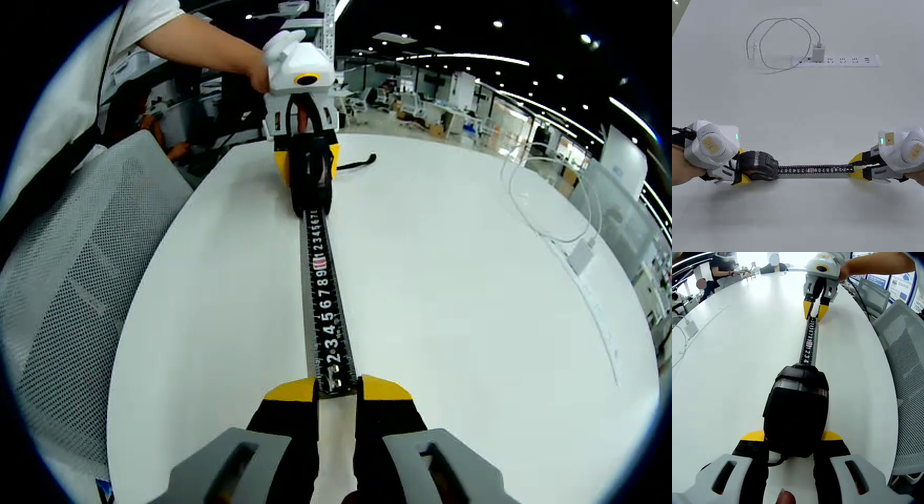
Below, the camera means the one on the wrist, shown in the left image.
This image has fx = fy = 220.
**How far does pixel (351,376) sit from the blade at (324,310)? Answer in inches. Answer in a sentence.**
A string stretched from the blade at (324,310) to pixel (351,376) would measure 2.0 inches.

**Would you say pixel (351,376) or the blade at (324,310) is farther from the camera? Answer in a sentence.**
Comparing pixel (351,376) with the blade at (324,310), the object at greater depth is the blade at (324,310).

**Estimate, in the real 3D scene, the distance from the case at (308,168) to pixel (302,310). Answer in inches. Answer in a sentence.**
Taking depth into account, the case at (308,168) and pixel (302,310) are 5.7 inches apart.

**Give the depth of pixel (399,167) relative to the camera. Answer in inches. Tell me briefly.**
The distance between the lens and pixel (399,167) is 14.1 inches.

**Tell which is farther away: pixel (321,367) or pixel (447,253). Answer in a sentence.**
Between pixel (321,367) and pixel (447,253), the more distant from the lens is pixel (447,253).

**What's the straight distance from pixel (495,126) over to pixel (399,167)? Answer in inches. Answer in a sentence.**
The vector from pixel (495,126) to pixel (399,167) has a length of 203.3 inches.

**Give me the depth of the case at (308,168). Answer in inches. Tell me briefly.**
The case at (308,168) is at a depth of 8.4 inches.

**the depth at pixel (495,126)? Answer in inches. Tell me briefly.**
Pixel (495,126) is at a depth of 125.1 inches.

